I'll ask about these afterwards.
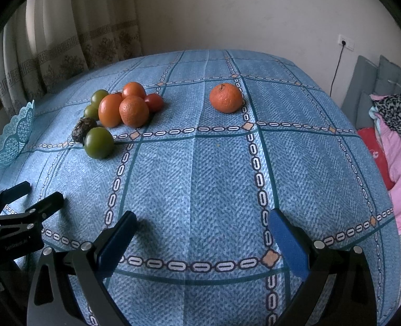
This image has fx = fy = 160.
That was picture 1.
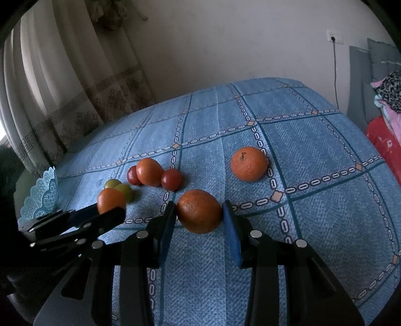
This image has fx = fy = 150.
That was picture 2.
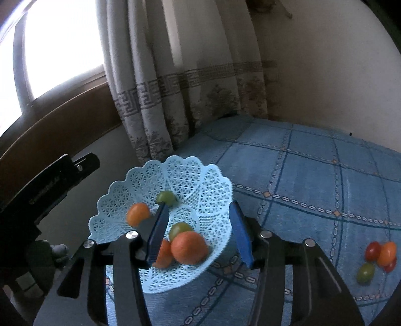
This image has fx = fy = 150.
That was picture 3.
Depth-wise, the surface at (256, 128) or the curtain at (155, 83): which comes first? That's the curtain at (155, 83).
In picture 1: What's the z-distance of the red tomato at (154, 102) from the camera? Roughly 18.7 centimetres.
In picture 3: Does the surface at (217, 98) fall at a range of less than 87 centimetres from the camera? Yes
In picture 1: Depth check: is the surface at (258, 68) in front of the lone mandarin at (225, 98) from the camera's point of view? No
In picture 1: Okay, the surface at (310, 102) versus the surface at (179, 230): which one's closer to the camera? That would be the surface at (179, 230).
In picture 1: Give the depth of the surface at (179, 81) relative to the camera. Somewhere near 25.2 centimetres.
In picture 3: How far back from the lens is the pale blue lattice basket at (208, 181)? 23.4 centimetres, roughly.
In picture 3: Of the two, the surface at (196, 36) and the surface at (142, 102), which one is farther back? The surface at (196, 36) is more distant.
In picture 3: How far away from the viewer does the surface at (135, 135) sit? 28.6 centimetres or so.
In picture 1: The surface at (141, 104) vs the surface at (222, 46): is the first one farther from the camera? No
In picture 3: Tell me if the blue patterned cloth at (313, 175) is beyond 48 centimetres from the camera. No
